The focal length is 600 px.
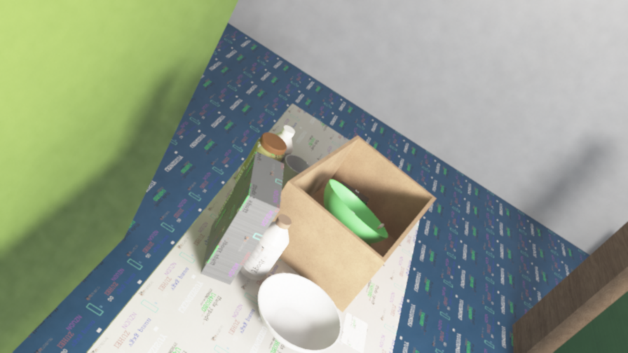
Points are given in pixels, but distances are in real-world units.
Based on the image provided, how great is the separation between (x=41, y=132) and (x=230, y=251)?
0.403 metres

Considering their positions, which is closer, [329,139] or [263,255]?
[263,255]

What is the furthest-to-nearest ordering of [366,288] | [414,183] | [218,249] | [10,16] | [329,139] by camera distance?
[329,139] → [414,183] → [366,288] → [218,249] → [10,16]

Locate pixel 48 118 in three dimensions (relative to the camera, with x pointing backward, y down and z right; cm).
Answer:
(-107.4, -10.4, -47.2)

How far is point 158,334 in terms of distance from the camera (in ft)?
3.392

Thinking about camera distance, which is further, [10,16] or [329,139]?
[329,139]

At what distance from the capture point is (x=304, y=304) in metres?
1.251

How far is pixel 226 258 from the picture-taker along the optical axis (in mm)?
1160

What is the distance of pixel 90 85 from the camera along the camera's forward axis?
116.0 centimetres

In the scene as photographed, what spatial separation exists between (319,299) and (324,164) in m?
0.330

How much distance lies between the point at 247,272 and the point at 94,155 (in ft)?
1.639

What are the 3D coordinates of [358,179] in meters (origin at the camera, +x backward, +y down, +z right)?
(-1.612, 0.008, 0.119)

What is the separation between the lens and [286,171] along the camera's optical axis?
4.690 feet

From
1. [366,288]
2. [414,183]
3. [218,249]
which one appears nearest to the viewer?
[218,249]

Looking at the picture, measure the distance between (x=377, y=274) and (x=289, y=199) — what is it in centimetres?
34.1

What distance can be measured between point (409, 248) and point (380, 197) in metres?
0.164

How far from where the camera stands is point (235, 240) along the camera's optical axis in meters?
1.133

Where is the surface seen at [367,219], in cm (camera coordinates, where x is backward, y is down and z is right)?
(-147.0, 10.5, 13.0)

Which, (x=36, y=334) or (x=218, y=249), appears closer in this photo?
(x=218, y=249)

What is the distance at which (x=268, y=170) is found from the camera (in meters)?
1.160

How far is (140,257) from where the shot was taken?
92.34 inches

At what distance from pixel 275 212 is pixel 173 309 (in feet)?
0.832

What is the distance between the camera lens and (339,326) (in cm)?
120.6
